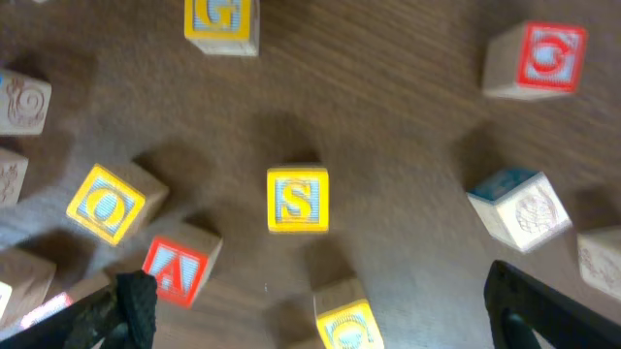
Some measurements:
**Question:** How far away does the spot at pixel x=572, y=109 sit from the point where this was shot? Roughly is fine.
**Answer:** 19cm

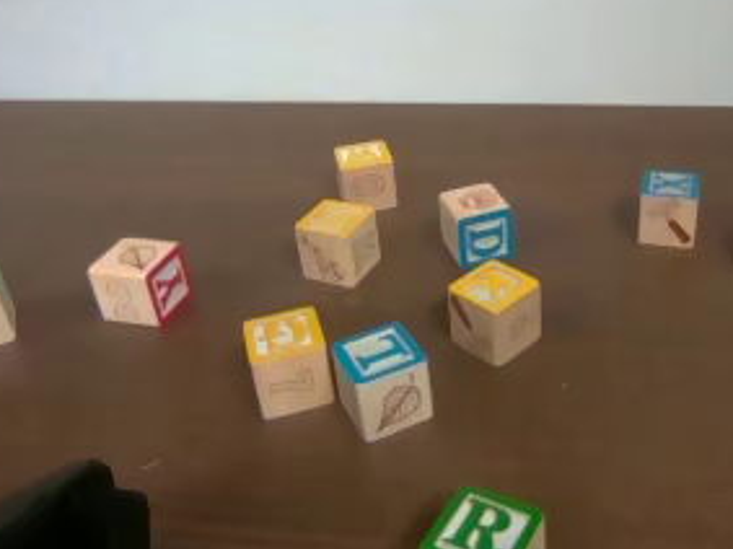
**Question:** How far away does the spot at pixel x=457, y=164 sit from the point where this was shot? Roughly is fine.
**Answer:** 54cm

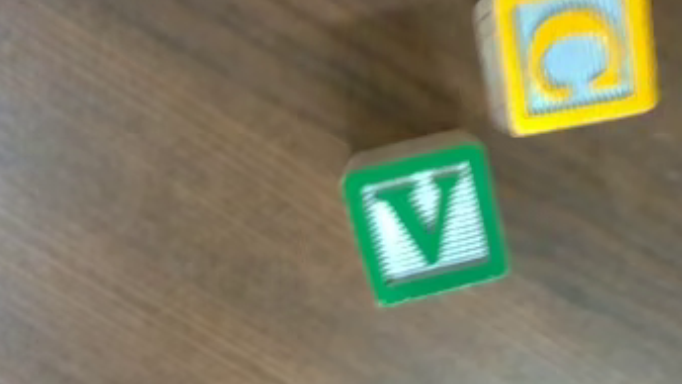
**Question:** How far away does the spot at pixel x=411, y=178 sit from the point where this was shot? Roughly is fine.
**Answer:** 14cm

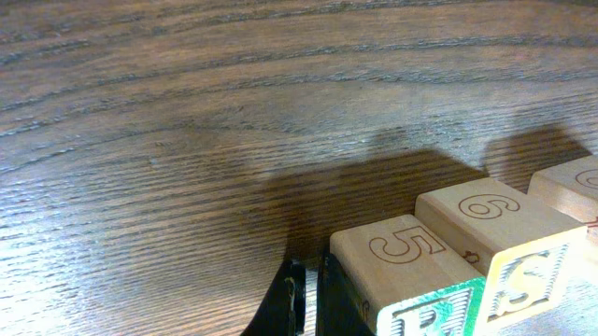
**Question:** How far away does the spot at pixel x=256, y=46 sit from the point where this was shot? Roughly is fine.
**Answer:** 7cm

